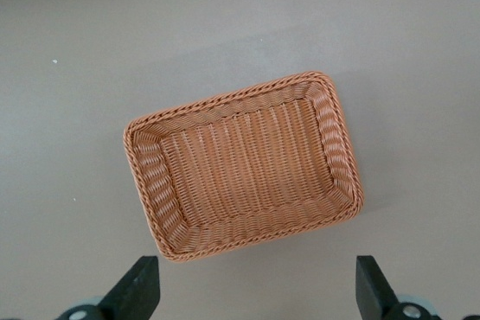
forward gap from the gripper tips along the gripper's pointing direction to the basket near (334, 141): 38.3 cm
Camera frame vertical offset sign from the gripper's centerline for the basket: up
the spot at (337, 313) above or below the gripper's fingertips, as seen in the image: below
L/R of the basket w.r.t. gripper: right
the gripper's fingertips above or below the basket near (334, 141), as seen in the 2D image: below
